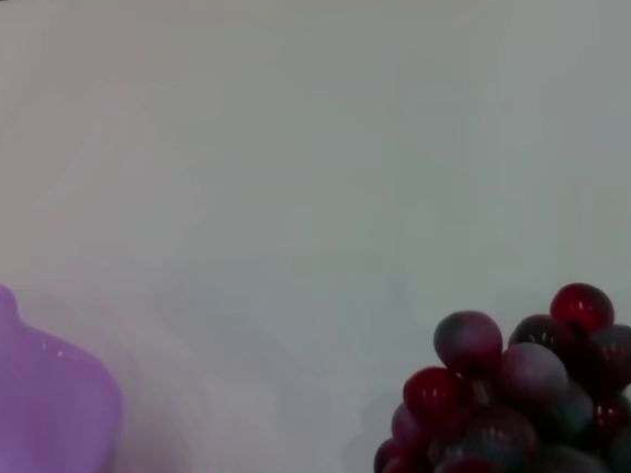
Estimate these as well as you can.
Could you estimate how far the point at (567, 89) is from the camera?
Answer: 14.4 inches.
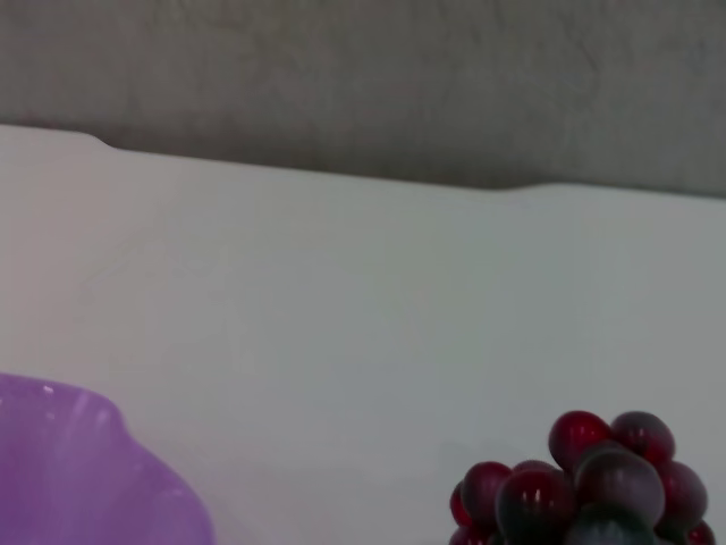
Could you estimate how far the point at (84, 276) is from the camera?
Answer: 18.7 inches.
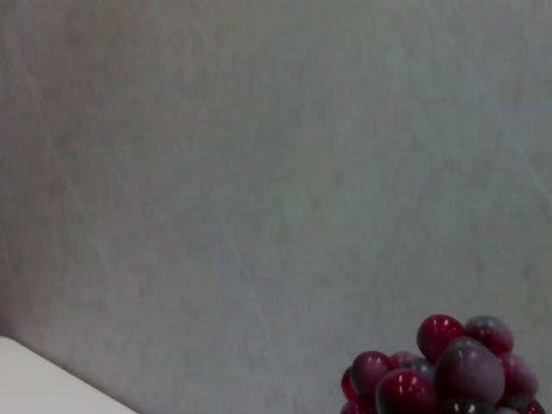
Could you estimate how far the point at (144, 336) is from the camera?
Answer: 30.3 inches.
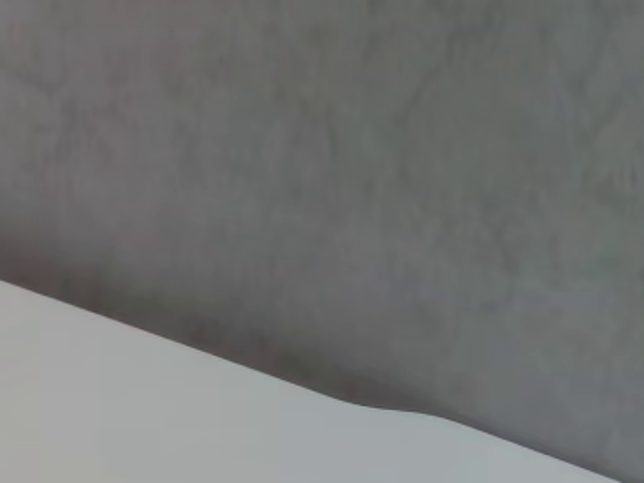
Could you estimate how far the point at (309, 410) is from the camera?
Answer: 24.6 inches.
